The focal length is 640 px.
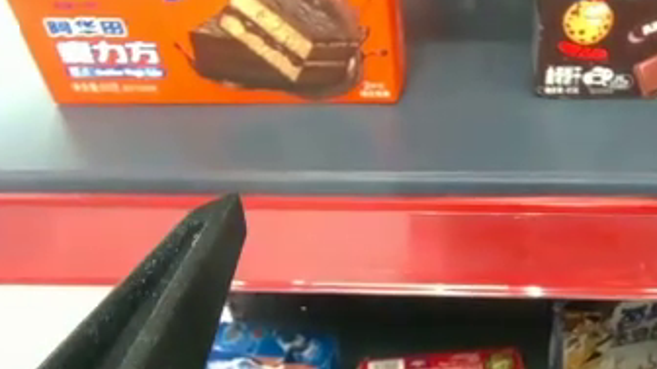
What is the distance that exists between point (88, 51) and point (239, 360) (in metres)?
0.362

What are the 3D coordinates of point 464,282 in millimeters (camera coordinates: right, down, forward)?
(56, 40, 259)

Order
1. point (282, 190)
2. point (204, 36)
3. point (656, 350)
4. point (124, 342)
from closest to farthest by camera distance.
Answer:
1. point (124, 342)
2. point (282, 190)
3. point (204, 36)
4. point (656, 350)

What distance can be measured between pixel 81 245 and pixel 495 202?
0.593ft

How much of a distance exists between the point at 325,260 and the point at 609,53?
0.158m

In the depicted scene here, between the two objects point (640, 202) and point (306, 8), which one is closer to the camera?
point (640, 202)

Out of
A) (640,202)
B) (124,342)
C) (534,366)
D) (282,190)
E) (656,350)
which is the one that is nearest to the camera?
(124,342)

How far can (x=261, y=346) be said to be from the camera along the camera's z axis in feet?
2.027

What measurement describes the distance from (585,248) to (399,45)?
0.131m

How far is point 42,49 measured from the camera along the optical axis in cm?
34.2

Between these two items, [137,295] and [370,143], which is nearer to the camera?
[137,295]

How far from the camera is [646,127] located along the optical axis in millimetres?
273

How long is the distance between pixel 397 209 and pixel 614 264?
91 mm

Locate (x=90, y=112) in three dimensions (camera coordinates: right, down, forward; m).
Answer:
(-0.115, -0.034, 0.349)

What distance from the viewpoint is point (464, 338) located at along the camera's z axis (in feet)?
2.128

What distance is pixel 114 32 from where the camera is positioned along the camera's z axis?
325 mm

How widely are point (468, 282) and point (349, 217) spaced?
2.19 inches

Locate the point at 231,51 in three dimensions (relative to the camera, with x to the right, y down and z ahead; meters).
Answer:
(-0.042, -0.060, 0.316)

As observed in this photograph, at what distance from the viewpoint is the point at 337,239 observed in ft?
0.878

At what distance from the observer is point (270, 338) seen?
62.5cm

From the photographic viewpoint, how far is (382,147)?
28.6cm

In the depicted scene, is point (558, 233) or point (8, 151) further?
point (8, 151)

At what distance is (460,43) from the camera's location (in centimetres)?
36.3
